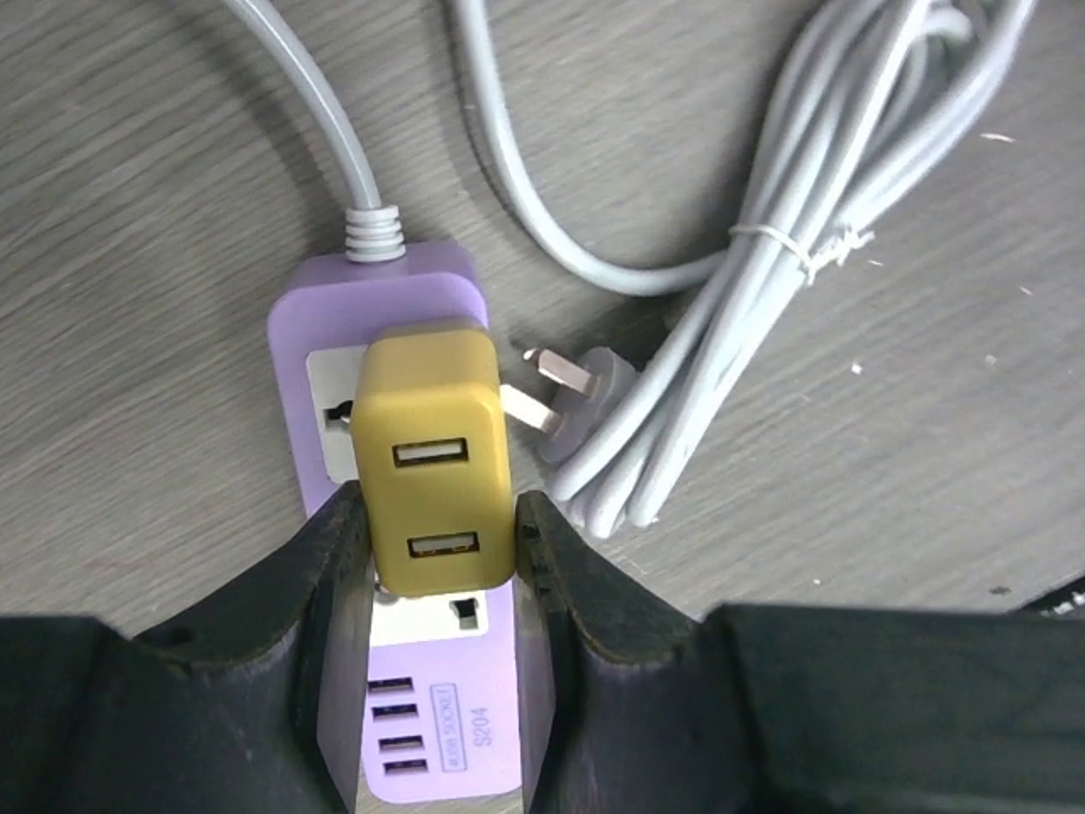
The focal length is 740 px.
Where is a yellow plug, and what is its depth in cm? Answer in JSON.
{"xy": [428, 419], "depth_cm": 12.0}
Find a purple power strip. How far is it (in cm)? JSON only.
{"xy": [443, 724], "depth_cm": 19.8}
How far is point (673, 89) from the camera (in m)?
0.193
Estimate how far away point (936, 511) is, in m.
0.255
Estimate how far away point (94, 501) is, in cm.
20.4
